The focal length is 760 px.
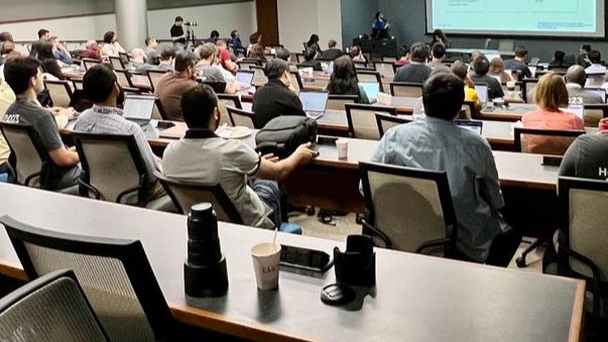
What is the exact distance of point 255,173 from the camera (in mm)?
3410

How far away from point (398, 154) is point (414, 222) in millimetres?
321

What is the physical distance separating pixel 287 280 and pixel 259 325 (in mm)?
277

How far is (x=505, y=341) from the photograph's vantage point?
1706mm

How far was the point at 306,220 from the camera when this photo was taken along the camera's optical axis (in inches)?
213

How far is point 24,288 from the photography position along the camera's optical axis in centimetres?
139

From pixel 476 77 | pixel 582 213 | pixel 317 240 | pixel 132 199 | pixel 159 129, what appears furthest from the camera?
pixel 476 77

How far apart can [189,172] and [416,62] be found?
4.99 m

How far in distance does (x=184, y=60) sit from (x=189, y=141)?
119 inches

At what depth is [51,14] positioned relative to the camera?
15.6 meters

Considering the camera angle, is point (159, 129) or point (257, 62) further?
point (257, 62)

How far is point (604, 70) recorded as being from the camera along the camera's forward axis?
9.27 meters

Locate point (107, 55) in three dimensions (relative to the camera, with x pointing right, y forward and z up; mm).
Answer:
(-3070, 11683, 1793)

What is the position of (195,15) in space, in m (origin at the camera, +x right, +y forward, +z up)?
(-2.68, 18.40, 3.82)

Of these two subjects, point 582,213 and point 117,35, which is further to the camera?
point 117,35

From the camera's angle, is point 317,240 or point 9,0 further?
point 9,0

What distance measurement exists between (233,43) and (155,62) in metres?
5.53

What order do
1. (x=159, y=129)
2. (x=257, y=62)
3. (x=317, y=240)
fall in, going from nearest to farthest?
1. (x=317, y=240)
2. (x=159, y=129)
3. (x=257, y=62)

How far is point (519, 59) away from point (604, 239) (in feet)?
27.6

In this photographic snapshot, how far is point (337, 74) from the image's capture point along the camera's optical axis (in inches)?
240

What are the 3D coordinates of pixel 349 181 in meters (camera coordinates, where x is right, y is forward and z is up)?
(0.26, 4.43, -0.06)

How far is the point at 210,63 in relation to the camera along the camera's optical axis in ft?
27.1

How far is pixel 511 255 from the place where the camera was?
11.1ft
